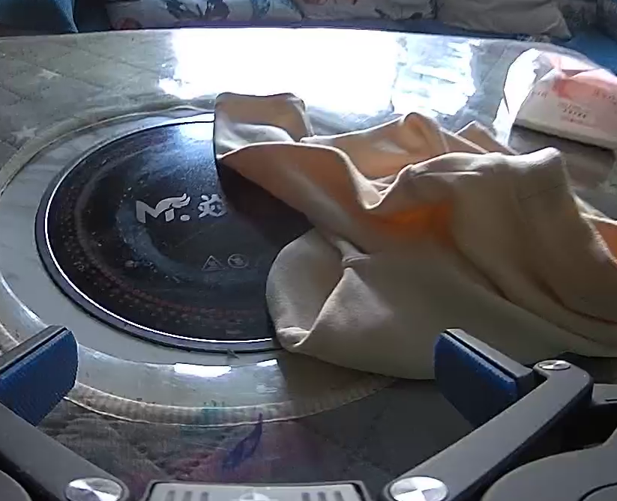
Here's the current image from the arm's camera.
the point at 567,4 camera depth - 2097 mm
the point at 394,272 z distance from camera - 287 mm
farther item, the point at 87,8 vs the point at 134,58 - the point at 87,8
